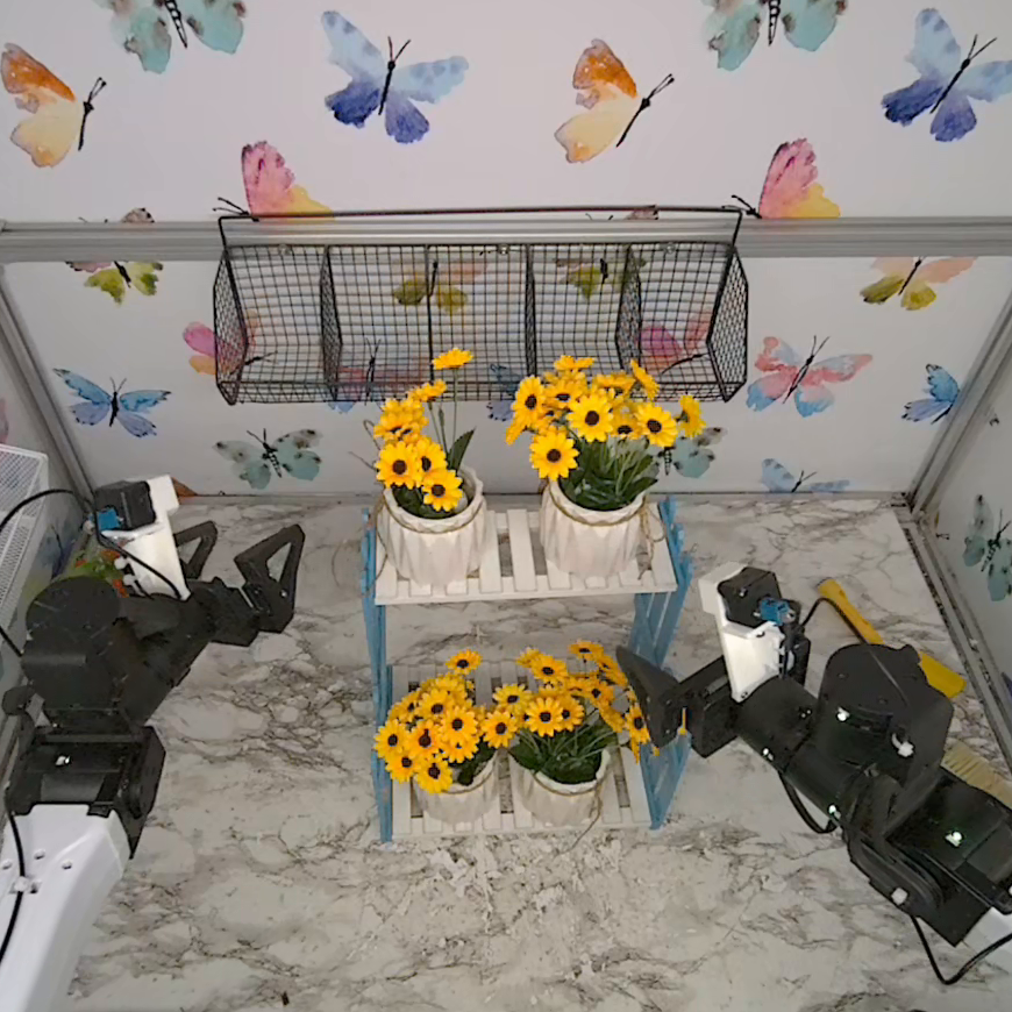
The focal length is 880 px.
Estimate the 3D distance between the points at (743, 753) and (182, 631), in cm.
64.6
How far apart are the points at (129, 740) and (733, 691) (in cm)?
41.3
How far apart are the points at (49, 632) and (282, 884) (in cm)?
45.2
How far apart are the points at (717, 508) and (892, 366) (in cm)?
28.0
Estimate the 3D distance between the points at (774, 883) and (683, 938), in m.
0.12
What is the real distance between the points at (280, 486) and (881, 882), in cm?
93.7
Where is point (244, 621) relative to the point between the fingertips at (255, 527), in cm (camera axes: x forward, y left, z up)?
-6.8, -0.8, -7.6
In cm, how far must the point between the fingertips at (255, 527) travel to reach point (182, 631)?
12.5
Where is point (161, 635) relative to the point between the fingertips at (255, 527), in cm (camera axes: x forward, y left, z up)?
-10.0, 4.4, -8.4
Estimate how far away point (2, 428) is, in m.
1.08
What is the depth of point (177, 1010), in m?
0.82
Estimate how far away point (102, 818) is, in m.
0.54
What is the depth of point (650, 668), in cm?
63.8
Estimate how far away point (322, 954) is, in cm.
84.9
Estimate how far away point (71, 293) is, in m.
1.02
